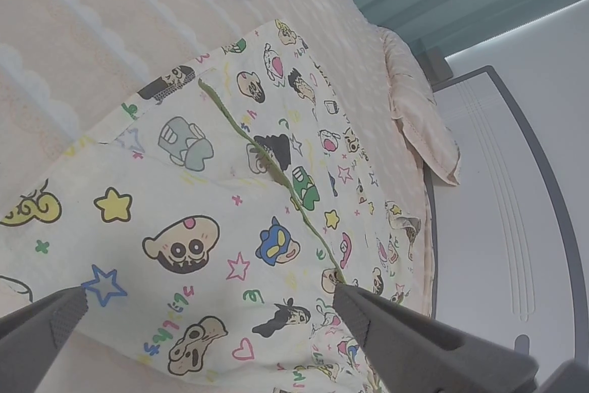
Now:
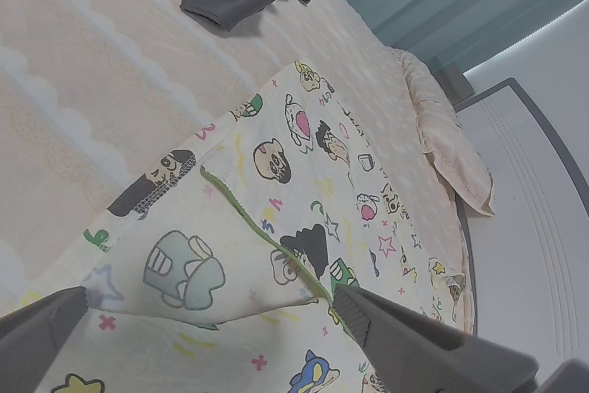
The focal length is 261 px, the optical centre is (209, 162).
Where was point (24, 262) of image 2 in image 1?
[80, 118]
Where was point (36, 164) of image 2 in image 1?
[89, 60]
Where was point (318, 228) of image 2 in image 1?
[283, 137]
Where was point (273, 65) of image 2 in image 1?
[257, 20]
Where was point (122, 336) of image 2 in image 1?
[145, 168]
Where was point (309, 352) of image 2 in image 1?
[274, 218]
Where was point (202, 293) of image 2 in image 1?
[197, 160]
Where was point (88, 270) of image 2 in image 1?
[123, 129]
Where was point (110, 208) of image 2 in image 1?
[138, 92]
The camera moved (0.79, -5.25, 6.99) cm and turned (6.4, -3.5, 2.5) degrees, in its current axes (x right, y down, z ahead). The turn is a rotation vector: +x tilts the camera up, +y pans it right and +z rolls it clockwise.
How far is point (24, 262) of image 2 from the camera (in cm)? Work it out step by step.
Same point in image 1: (80, 118)
Lens distortion: too large to triangulate
Estimated depth ~ 9.9 cm
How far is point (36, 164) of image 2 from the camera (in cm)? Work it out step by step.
Same point in image 1: (89, 60)
Lens distortion: too large to triangulate
Estimated depth ~ 11.9 cm
